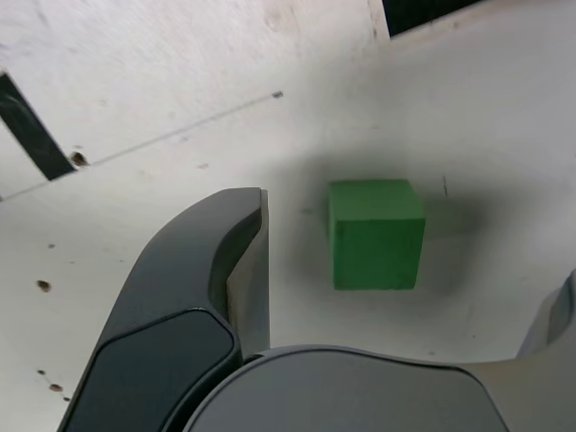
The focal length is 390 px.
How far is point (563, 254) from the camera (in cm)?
21.5
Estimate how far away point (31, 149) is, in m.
0.212
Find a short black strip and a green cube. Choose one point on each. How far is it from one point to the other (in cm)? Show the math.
Short black strip: pixel (2, 95), depth ≈ 19.7 cm
Green cube: pixel (376, 216), depth ≈ 17.2 cm
Difference across the image ≈ 19.1 cm
Depth difference = 19.7 - 17.2 = 2.5 cm
Distance = sqrt(difference across the image^2 + depth difference^2) = sqrt(19.1^2 + 2.5^2) = 19.3 cm
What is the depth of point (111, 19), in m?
0.173
